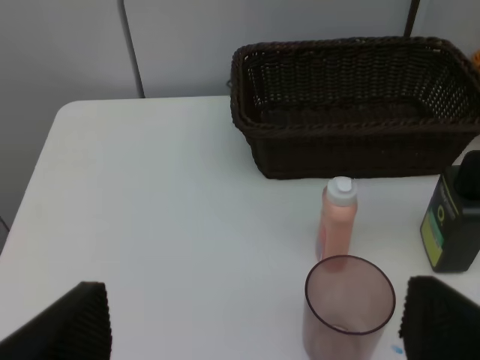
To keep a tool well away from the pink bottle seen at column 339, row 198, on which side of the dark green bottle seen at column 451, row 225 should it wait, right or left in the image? Right
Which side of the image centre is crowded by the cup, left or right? Right
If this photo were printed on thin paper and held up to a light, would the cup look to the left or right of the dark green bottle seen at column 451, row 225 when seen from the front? Left
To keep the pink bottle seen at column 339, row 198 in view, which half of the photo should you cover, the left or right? Left
